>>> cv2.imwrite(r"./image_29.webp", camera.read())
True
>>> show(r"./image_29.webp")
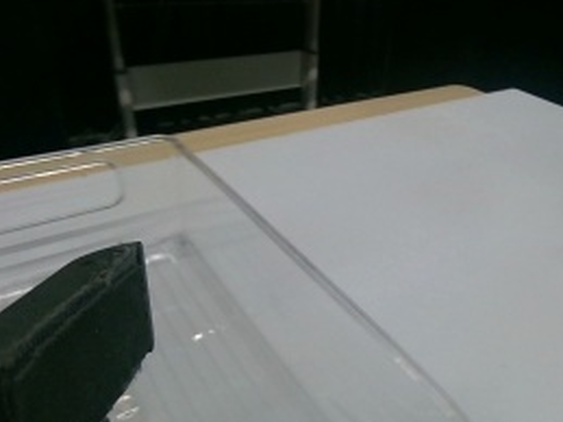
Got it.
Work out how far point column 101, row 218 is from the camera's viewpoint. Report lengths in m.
The distance from the camera to point column 101, row 218 is 0.380 metres.
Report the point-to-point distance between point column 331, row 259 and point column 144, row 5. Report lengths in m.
Measured point to point, point column 331, row 259 and point column 144, row 5 are 1.585 metres apart.
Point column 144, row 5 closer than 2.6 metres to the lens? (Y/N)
Y.
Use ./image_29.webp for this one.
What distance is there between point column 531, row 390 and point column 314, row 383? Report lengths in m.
Point column 531, row 390 and point column 314, row 383 are 0.120 metres apart.
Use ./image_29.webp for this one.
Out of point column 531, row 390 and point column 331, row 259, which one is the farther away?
Depth comparison of point column 531, row 390 and point column 331, row 259: the farther is point column 331, row 259.
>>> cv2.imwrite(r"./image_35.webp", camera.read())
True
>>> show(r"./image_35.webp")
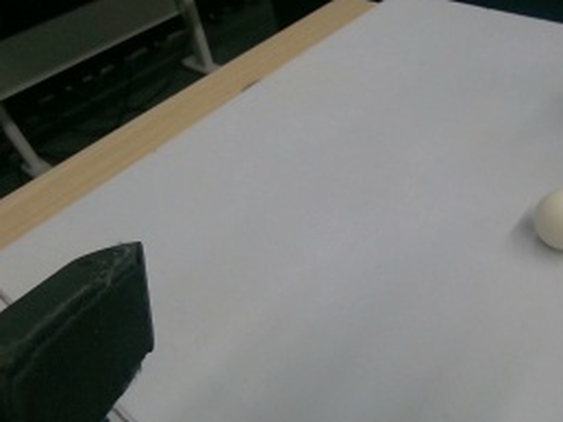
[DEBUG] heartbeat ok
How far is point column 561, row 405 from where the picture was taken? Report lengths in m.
From the lens, point column 561, row 405 is about 0.227 metres away.
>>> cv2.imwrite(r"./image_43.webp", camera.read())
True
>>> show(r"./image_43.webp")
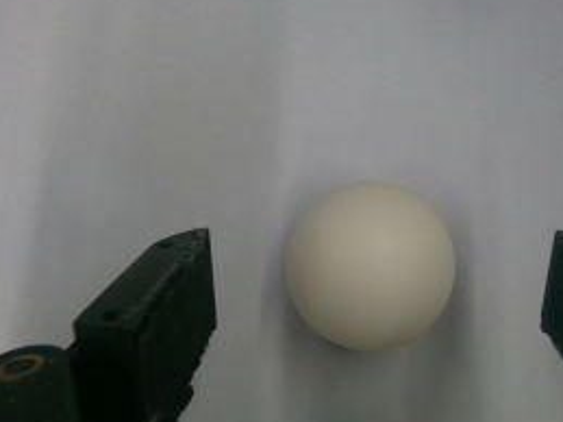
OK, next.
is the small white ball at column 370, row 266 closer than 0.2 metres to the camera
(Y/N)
Y.
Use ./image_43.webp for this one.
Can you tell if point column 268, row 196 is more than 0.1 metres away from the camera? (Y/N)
Y.
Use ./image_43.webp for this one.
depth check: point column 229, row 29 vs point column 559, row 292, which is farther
Looking at point column 229, row 29 and point column 559, row 292, the one further back is point column 229, row 29.
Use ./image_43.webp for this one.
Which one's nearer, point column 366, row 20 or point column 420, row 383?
Comparing how far point column 366, row 20 and point column 420, row 383 are from the camera, the nearer is point column 420, row 383.
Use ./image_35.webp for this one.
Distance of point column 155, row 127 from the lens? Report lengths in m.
The camera's distance to point column 155, row 127 comes out to 0.525 metres.
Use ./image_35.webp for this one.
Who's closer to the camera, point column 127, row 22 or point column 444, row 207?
Between point column 444, row 207 and point column 127, row 22, the nearer to the camera turns out to be point column 444, row 207.
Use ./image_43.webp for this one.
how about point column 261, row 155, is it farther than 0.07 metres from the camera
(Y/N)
Y.
